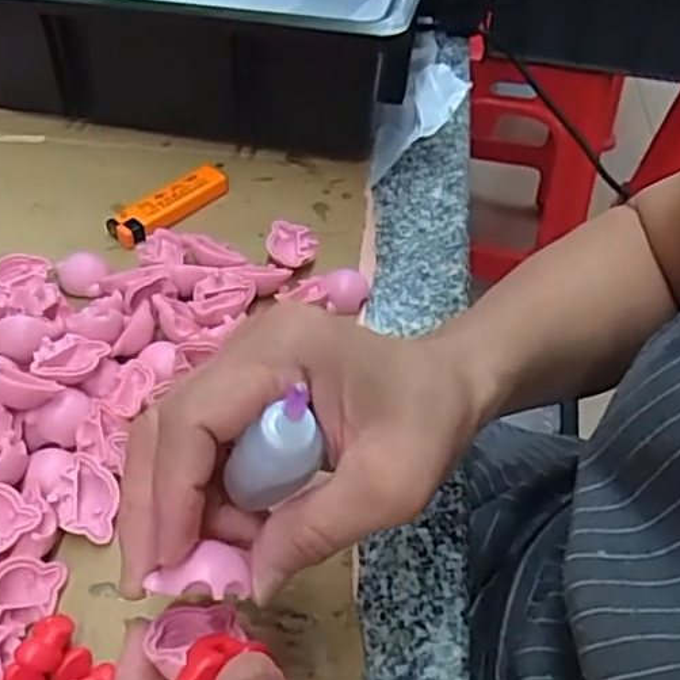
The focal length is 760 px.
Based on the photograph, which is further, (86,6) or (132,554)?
(86,6)

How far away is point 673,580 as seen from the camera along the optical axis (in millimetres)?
246

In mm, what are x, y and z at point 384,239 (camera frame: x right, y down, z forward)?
(26, -63, 480)

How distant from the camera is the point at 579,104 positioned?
4.569 ft

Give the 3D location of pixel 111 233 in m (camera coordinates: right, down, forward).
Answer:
(-0.140, -0.064, 0.453)

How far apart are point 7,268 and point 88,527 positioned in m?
0.17

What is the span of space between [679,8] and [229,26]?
0.90 metres

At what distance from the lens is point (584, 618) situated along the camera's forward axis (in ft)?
0.81

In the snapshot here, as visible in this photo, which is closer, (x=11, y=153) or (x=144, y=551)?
(x=144, y=551)

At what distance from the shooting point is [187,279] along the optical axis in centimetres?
40.4

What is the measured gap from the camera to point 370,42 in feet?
1.45

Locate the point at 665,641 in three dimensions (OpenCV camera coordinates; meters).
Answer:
(0.093, 0.087, 0.225)

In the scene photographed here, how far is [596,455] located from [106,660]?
20.5 cm

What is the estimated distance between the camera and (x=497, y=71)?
1.26 m

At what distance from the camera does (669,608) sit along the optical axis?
0.780ft

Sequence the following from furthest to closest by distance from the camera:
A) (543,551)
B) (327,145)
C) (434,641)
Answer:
(327,145) > (543,551) > (434,641)

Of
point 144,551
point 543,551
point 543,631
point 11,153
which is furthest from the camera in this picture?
point 11,153

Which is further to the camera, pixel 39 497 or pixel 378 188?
pixel 378 188

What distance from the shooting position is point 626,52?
3.723 ft

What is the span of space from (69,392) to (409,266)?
0.22 metres

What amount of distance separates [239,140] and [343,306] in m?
0.18

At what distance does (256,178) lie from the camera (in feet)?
1.66

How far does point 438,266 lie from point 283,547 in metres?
0.27
